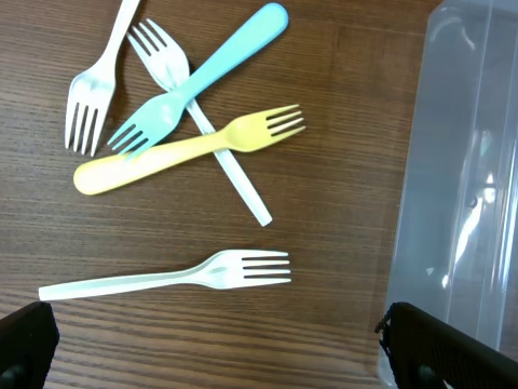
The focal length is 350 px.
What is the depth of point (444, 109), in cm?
26.5
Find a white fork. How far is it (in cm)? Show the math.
Location: (221, 273)
Edges: (40, 288), (288, 263)
Size in pixels = √((288 − 40)² + (288 − 263)²) = 249 px
True size ≈ 16.9 cm
Depth = focal length × true size ÷ size in pixels = 350 × 16.9 ÷ 249 = 23.8 cm
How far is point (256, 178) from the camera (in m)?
0.249
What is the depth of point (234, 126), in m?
0.240
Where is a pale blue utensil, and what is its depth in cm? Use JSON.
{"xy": [152, 123], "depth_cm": 23.1}
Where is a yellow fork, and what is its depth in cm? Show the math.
Location: (107, 173)
Edges: (75, 181), (302, 119)
Size in pixels = √((302 − 75)² + (181 − 119)²) = 235 px
True size ≈ 16.3 cm
Depth = focal length × true size ÷ size in pixels = 350 × 16.3 ÷ 235 = 24.3 cm
